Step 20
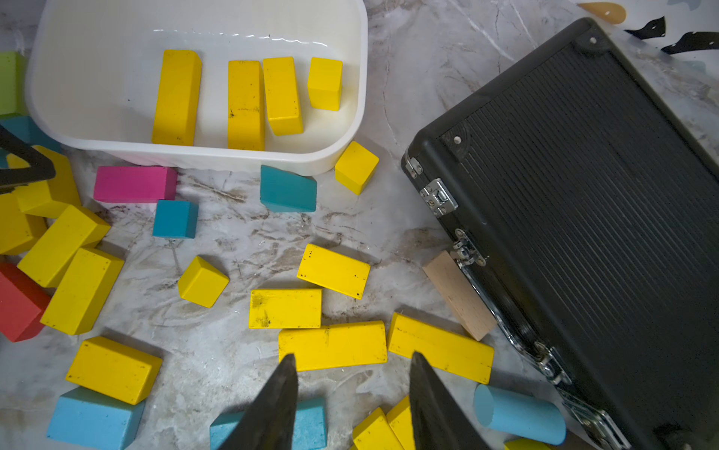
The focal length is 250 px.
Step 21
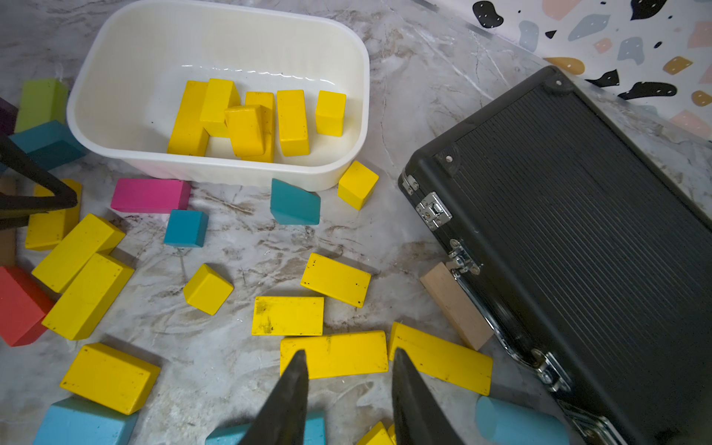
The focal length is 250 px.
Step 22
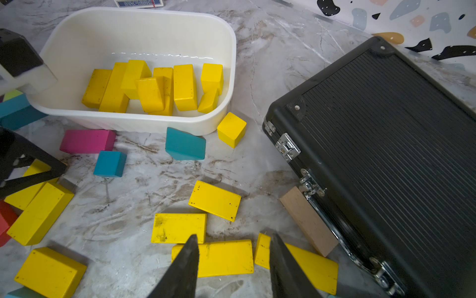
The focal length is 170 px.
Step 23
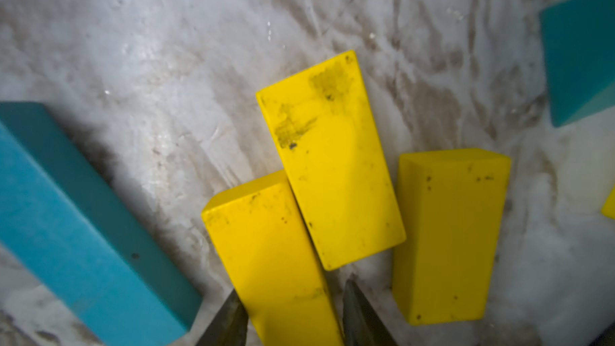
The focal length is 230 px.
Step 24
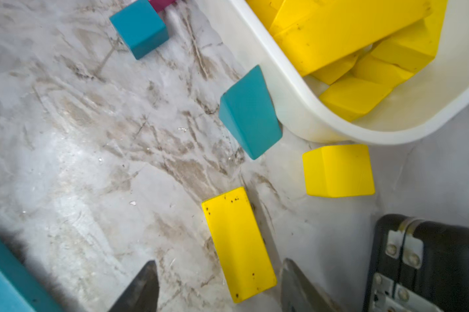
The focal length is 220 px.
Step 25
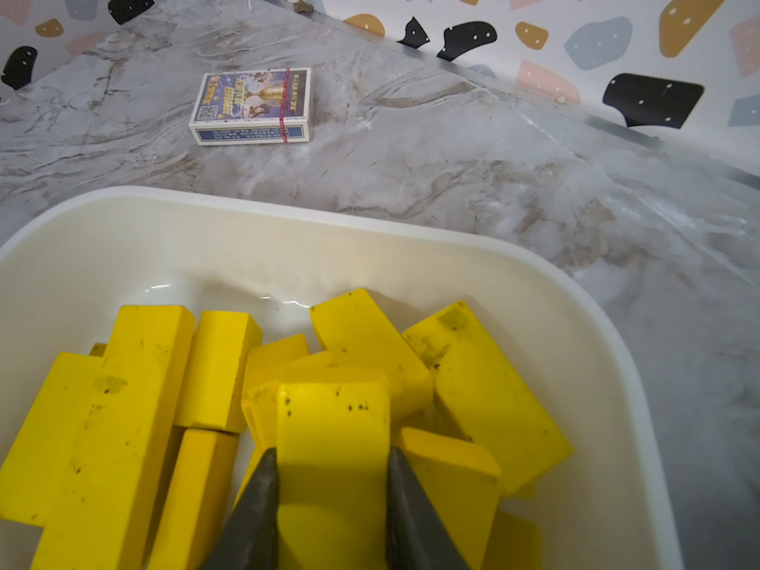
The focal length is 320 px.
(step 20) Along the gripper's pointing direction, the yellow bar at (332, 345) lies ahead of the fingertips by 3.3 inches.
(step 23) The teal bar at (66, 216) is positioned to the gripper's left.
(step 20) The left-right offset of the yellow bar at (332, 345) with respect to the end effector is 0.8 inches left.
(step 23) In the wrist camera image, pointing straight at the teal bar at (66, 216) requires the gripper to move up.
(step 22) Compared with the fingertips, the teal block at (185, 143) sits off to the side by 2.6 inches left.
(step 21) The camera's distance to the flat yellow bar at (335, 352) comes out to 8.4 inches.
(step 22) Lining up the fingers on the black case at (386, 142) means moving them 6.6 inches right and 0.5 inches up.
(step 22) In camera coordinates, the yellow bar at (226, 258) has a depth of 7.3 inches.
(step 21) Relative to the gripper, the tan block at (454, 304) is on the right.
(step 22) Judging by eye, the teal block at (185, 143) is 8.6 inches from the camera.
